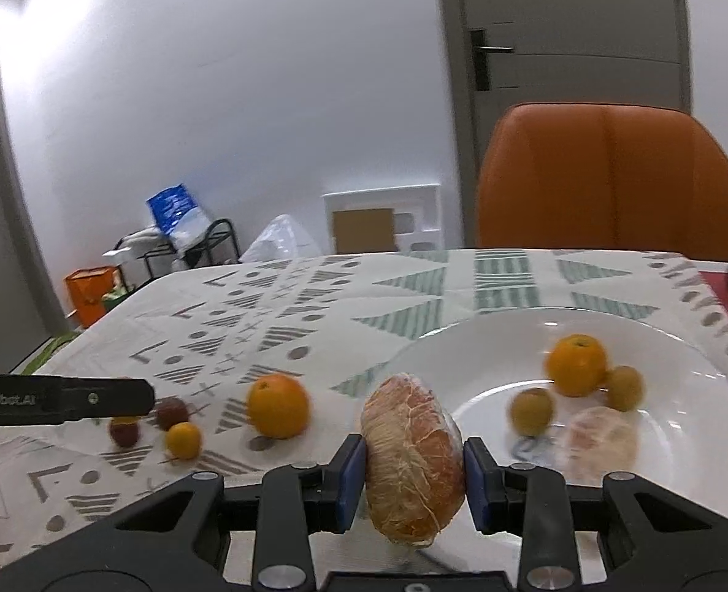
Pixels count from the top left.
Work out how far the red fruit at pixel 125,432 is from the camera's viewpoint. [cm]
28.8 centimeters
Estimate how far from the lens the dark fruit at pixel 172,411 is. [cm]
29.2 centimeters
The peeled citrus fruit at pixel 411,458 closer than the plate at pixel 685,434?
yes
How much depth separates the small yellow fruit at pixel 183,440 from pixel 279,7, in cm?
123.8 centimeters
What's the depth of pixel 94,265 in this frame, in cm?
233.0 centimeters
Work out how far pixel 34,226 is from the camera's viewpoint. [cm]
219.1 centimeters
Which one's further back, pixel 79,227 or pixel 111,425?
pixel 79,227
